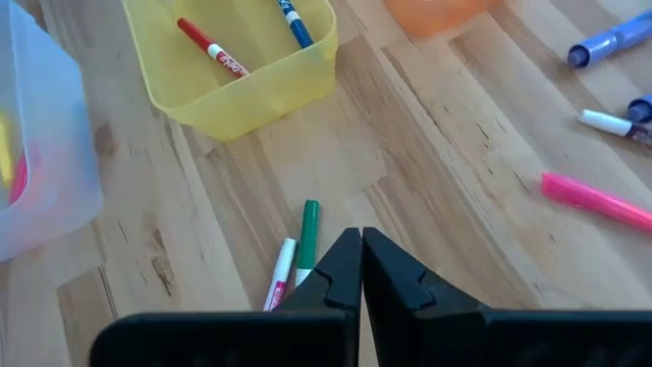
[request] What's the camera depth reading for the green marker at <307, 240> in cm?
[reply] about 22.2 centimeters
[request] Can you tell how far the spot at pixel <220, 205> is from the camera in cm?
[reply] about 24.7 centimeters
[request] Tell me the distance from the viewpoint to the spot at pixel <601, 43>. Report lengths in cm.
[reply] about 22.9 centimeters
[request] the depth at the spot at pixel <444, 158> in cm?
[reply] about 23.5 centimeters
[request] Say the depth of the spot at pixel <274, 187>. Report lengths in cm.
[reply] about 24.6 centimeters
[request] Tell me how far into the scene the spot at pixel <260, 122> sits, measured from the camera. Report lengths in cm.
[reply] about 25.6 centimeters
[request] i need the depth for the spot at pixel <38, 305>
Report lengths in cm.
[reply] about 24.3 centimeters
